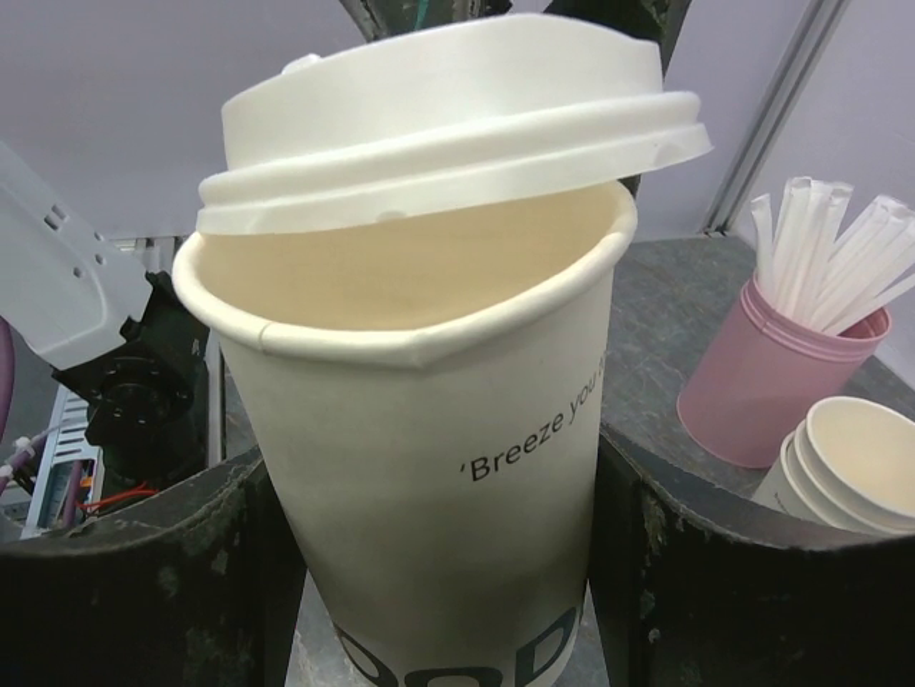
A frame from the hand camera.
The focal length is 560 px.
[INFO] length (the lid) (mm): 65
